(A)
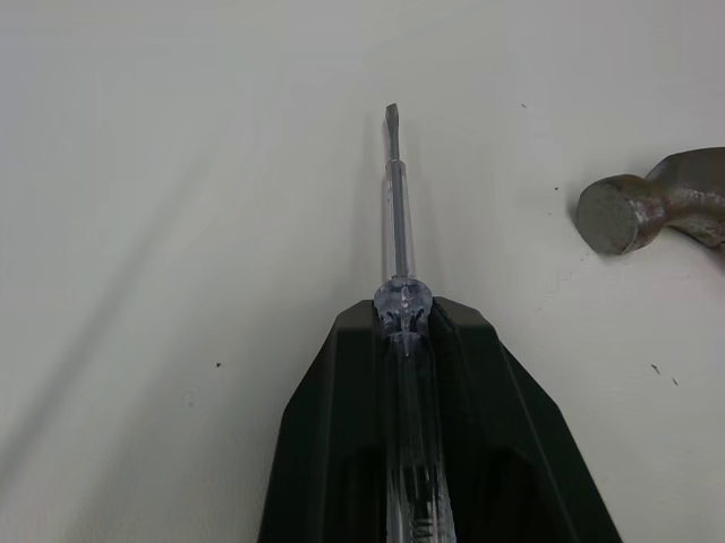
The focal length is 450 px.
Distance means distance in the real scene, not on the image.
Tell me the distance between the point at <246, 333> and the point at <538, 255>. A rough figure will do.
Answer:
3 inches
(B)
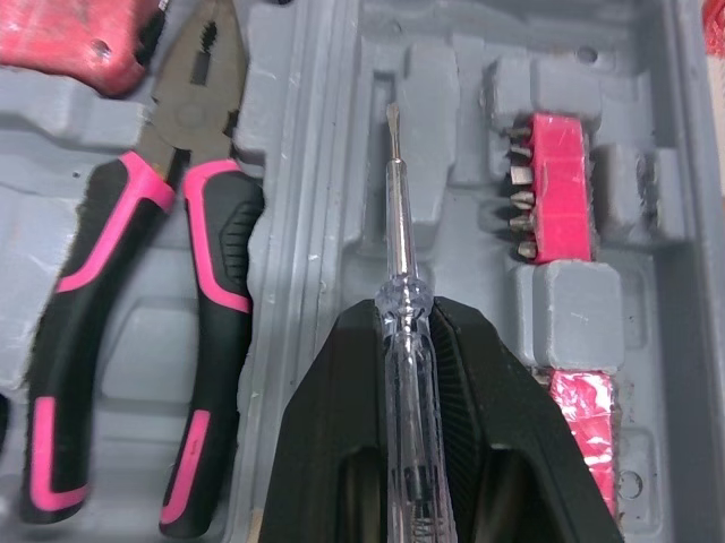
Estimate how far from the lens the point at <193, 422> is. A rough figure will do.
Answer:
4 inches
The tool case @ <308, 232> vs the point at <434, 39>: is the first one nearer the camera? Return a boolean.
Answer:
True
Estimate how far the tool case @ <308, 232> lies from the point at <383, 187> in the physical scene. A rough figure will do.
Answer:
1 inch
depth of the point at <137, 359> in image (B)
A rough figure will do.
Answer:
5 inches
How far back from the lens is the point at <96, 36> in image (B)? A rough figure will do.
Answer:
5 inches
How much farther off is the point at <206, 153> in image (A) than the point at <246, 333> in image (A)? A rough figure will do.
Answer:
1 inch
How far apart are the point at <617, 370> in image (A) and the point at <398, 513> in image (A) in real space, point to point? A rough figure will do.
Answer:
2 inches
